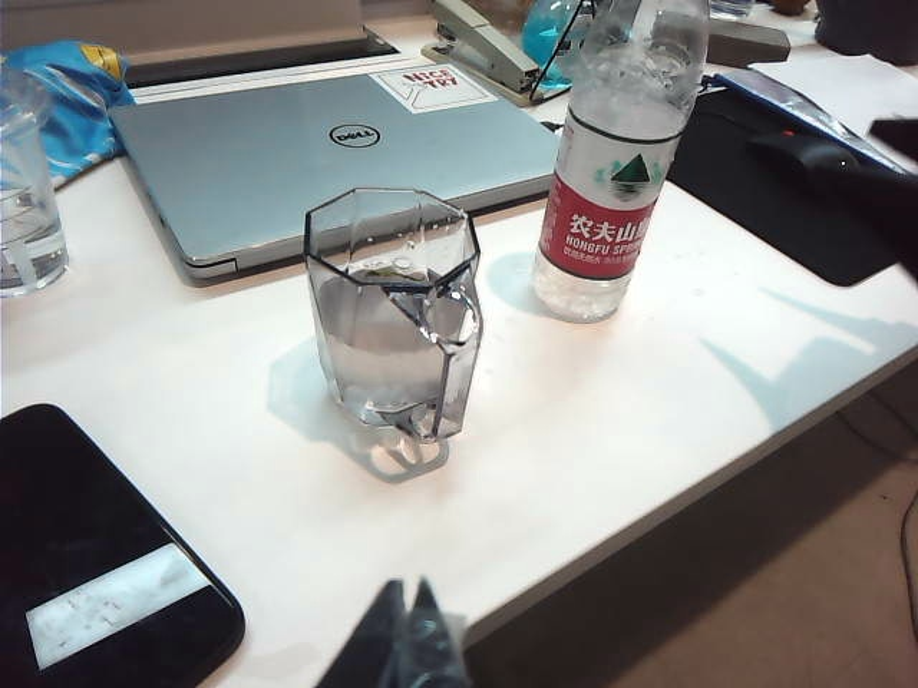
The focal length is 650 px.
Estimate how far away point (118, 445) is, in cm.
31.8
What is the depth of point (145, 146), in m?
0.479
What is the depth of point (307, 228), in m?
0.287
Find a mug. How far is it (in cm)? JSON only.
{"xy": [395, 323], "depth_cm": 27.7}
